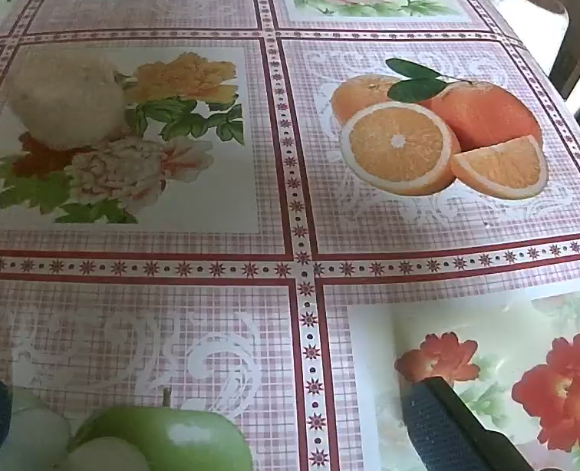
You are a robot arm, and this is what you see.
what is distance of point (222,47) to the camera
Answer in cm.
19.2 cm
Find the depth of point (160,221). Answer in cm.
13.8 cm
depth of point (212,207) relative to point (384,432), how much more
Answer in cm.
3.3 cm
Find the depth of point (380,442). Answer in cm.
10.9 cm
